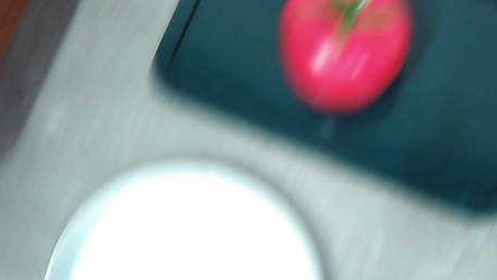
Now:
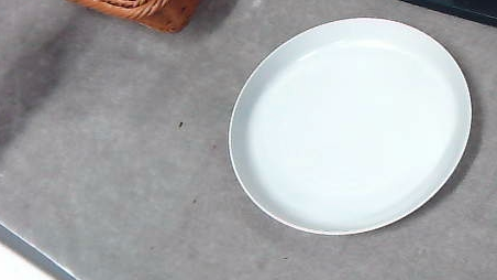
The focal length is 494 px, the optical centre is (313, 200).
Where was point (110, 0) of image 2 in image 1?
out of view
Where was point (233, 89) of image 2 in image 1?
[41, 247]
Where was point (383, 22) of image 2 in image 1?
[214, 172]
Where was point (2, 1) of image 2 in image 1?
out of view
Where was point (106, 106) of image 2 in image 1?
out of view
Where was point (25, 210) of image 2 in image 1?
out of view
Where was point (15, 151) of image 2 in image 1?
out of view
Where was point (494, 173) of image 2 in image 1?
out of view
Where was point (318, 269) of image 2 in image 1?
out of view
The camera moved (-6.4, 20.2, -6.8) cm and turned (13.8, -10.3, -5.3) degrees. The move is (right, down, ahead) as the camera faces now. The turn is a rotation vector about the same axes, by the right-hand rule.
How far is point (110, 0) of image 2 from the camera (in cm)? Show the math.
Match in image 1: out of view, so can't triangulate
Depth ~ 42.1 cm
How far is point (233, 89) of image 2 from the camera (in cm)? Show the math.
Match in image 1: (41, 247)
Lens distortion: small
Corrected for the turn = (41, 247) rotated by (-13.8, 10.3, 5.3) degrees = (130, 342)
Disparity in y = 342 - 89 = 253 px
Pixels from centre = 342 - 200 = 142 px
Depth = (focal length * move down - pixels from centre * move ahead) / disparity = (494 * 20.2 - 142 * (-6.8)) / 253 = (9978.8 - (-965.6)) / 253 = 10944.4 / 253 = 43.3 cm
